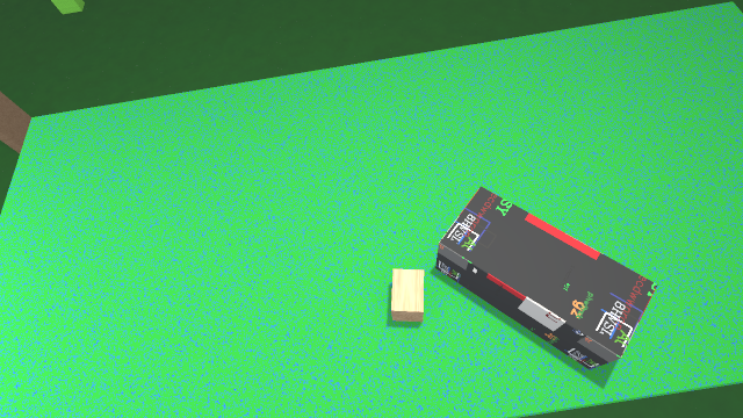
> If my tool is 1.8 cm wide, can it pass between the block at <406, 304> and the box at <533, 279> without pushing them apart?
yes
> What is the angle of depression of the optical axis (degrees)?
about 62°
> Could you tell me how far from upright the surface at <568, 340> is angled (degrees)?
about 0°
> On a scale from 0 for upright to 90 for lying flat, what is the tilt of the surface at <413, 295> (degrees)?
about 90°
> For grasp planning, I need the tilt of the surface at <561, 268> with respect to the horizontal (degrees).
about 0°
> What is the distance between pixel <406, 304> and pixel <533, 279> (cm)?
about 14.5 cm
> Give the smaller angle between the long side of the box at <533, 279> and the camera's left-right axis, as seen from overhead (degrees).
about 38°
